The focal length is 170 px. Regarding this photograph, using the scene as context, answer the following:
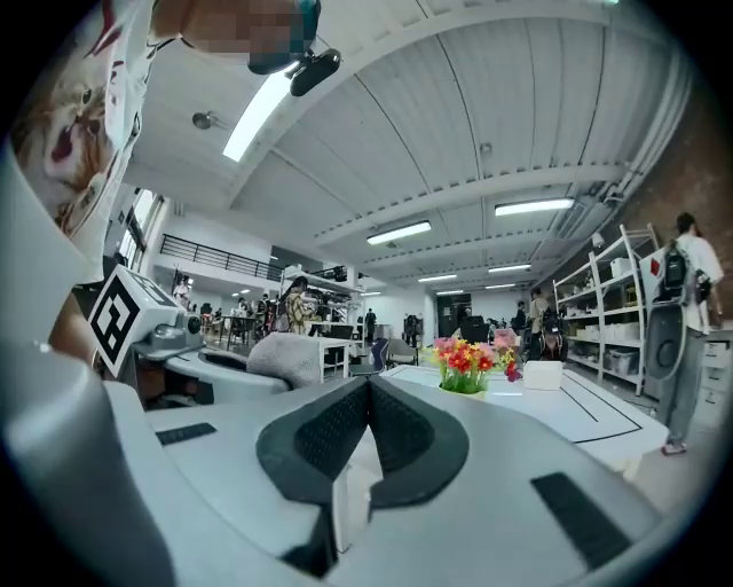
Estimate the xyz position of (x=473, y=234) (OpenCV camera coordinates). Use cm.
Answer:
(236.6, -129.9, 346.1)

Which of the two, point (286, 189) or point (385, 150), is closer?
point (385, 150)

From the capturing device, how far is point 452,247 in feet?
13.313

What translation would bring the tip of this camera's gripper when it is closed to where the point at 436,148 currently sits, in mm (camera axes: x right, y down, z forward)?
(808, -1738, 1506)

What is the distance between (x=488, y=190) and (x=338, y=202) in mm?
2311

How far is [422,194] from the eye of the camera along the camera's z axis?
2.438 m

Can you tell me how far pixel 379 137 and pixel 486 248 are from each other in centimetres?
351.1

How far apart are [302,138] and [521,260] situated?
6.364 m

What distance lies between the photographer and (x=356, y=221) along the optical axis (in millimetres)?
3204

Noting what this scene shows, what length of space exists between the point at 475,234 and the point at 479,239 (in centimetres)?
28.8

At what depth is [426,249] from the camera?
4421mm

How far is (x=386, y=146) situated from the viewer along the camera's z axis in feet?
5.438

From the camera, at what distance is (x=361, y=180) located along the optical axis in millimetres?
2232

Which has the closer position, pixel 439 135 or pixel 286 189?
pixel 439 135

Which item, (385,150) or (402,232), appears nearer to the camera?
(385,150)

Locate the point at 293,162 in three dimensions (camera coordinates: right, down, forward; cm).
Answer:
(-96.0, -166.5, 181.6)

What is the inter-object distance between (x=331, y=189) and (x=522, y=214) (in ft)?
11.537

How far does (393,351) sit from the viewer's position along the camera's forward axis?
2.877 metres

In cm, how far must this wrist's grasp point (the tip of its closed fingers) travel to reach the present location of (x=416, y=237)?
413.1

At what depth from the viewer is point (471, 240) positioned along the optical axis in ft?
12.260

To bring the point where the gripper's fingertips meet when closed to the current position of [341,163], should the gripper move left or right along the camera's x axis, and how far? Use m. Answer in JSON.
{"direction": "left", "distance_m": 0.337}

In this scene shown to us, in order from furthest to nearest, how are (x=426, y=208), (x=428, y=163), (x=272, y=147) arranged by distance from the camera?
(x=426, y=208) → (x=428, y=163) → (x=272, y=147)

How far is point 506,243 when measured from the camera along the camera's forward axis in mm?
3362

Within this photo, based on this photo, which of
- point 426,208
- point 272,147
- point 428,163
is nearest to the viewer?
point 272,147

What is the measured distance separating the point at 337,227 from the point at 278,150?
197.3cm

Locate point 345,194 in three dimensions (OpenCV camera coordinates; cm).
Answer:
(-36.8, -154.3, 251.4)
